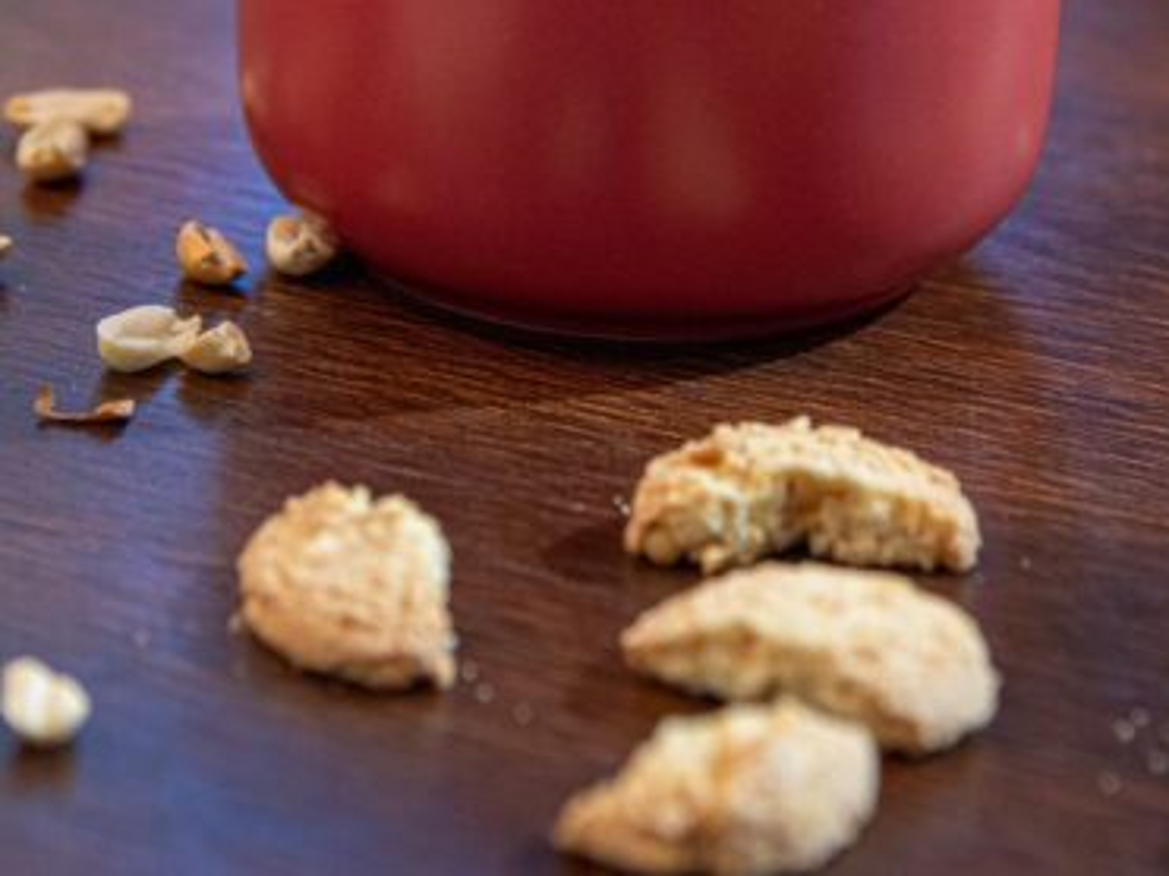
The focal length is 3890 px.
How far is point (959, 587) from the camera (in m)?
0.527
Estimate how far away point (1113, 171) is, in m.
0.663
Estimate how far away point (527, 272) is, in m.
0.579
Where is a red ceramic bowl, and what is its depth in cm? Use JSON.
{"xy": [644, 102], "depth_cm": 57.0}
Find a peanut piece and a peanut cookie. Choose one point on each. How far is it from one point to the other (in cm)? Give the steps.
Peanut piece: at (143, 338), depth ≈ 57.9 cm
Peanut cookie: at (827, 650), depth ≈ 49.6 cm
Gap across the image ≈ 10.3 cm
Depth gap = 57.9 - 49.6 = 8.3 cm
Straight-line distance = sqrt(gap across the image^2 + depth gap^2) = sqrt(10.3^2 + 8.3^2) = 13.2 cm
